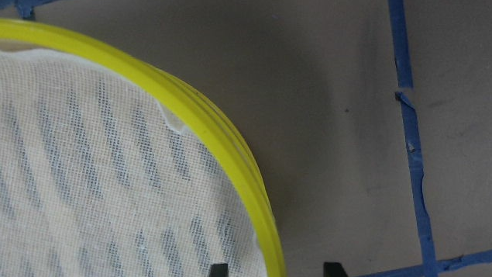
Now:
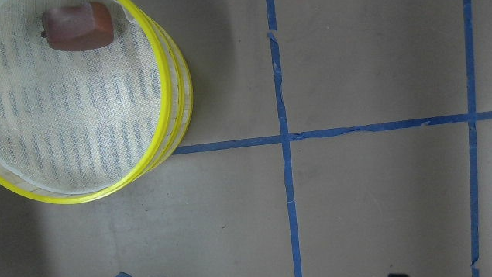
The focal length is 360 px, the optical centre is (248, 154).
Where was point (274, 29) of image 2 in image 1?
[408, 85]
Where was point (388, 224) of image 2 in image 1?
out of view
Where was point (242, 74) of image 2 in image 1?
[353, 168]
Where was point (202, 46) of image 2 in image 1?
[281, 124]
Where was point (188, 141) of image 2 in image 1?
out of view
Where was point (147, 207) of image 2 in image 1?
out of view
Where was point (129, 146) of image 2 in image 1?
out of view
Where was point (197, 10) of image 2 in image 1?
[269, 62]
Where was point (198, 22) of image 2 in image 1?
[272, 84]
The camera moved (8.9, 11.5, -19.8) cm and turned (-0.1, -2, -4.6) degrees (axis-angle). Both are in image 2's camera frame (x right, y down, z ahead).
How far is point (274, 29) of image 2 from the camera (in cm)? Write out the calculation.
Same point in image 1: (408, 85)
Lens distortion: small
Corrected for the turn = (408, 85) rotated by (0.1, 2, 4.6) degrees = (429, 97)
Shift in x = 429 - 274 = 155 px
Pixels from centre = 429 - 248 = 181 px
Depth = (focal length * move right - pixels from centre * move ahead) / shift = (360 * 8.9 - 181 * (-19.8)) / 155 = (3204 - (-3583.8)) / 155 = 6787.8 / 155 = 43.8 cm
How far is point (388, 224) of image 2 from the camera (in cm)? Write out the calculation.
Same point in image 1: out of view, so can't triangulate
Estimated depth ≈ 47.0 cm
